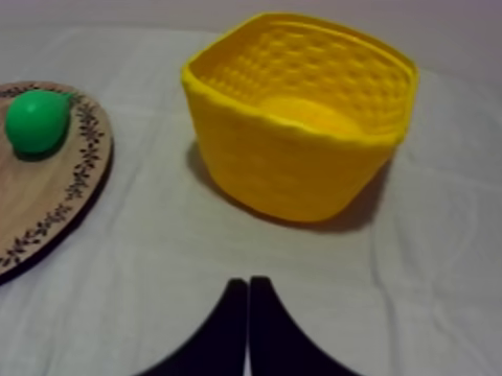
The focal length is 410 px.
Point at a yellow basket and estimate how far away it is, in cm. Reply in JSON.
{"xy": [300, 88], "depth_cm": 45.4}
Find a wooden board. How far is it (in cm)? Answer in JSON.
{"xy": [20, 200], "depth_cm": 31.5}
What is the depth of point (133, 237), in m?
0.313
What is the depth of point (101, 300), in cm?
26.9
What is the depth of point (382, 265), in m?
0.325
